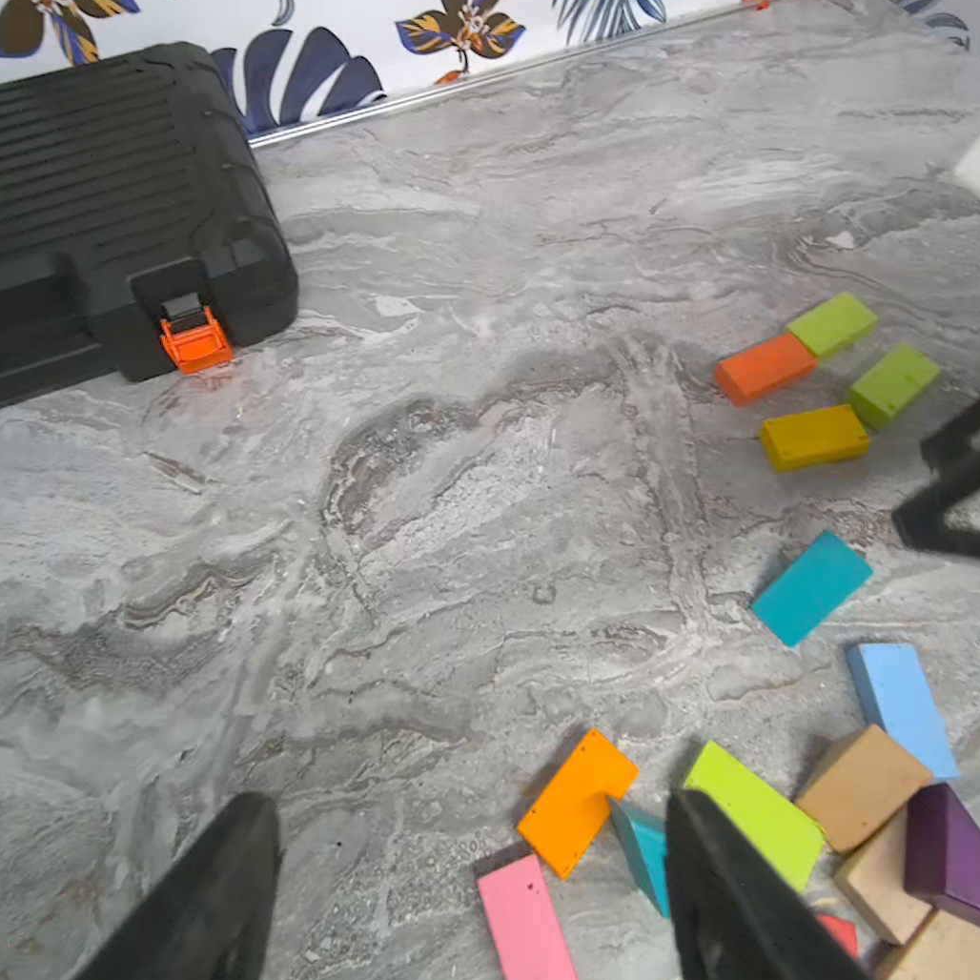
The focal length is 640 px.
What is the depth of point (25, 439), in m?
0.42
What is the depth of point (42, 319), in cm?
41.4
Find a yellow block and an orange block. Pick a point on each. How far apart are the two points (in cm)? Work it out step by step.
Yellow block: at (814, 437), depth ≈ 39.7 cm
Orange block: at (765, 367), depth ≈ 42.4 cm
Offset in the image plane ≈ 4.8 cm
Depth offset = 42.4 − 39.7 = 2.7 cm
Straight-line distance = √(offset in the image plane² + depth offset²) = √(4.8² + 2.7²) = 5.5 cm
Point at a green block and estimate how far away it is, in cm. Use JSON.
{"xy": [831, 324], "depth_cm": 43.9}
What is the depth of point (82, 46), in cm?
51.7
